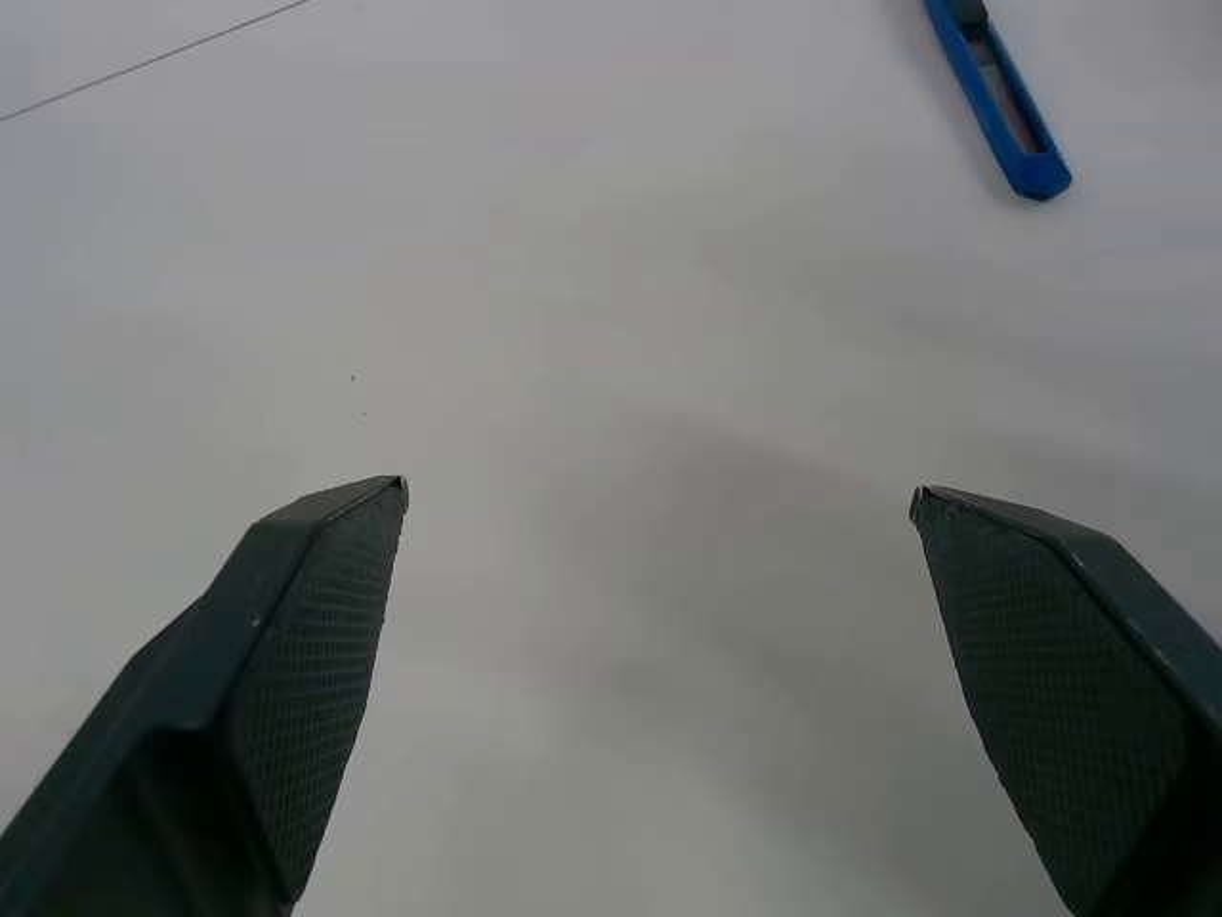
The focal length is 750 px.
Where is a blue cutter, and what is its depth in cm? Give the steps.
Position in the image: (1028, 157)
Opposite edges: (971, 107), (1023, 82)
Span in the image = √((1023 − 971)² + (107 − 82)²) = 58 px
Physical span ≈ 1.7 cm
Depth = focal length × physical span / span in the image = 750 × 1.7 / 58 = 22.0 cm
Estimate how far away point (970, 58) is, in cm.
22.4
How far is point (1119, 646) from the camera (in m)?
0.062
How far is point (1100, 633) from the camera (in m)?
0.064
